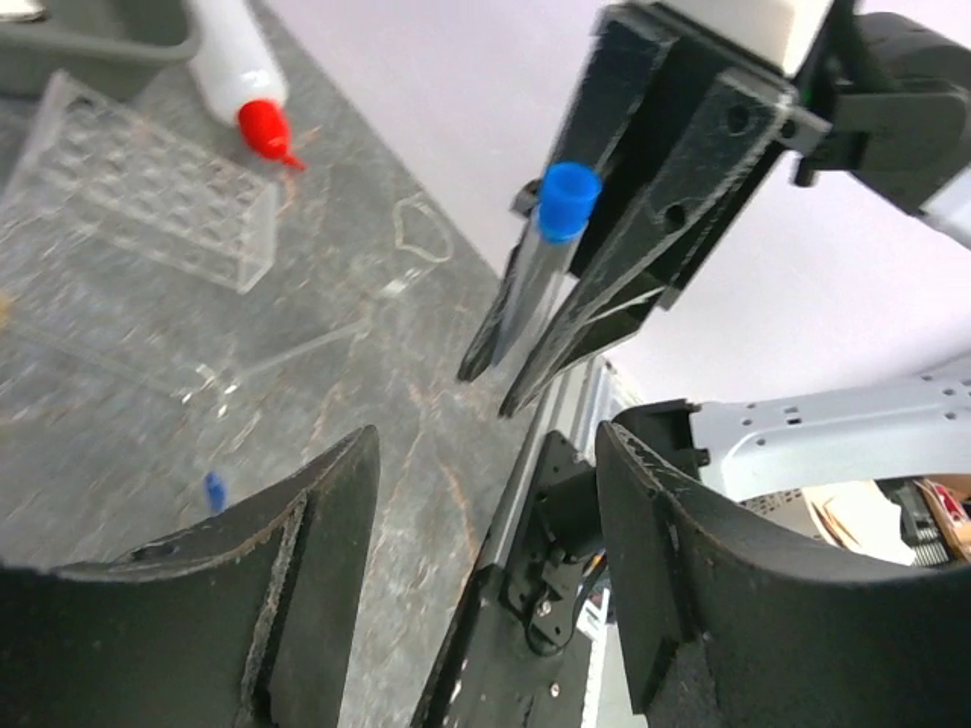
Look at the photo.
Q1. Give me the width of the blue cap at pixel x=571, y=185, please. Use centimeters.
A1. The blue cap at pixel x=571, y=185 is roughly 1.3cm across.

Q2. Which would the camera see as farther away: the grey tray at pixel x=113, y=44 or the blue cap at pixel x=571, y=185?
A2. Of the grey tray at pixel x=113, y=44 and the blue cap at pixel x=571, y=185, the more distant from the viewpoint is the grey tray.

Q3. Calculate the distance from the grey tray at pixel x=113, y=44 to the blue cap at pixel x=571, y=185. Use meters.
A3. The Euclidean distance from the grey tray at pixel x=113, y=44 to the blue cap at pixel x=571, y=185 measures 0.327m.

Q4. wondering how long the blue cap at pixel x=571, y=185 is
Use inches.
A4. The actual length of the blue cap at pixel x=571, y=185 is close to 0.7in.

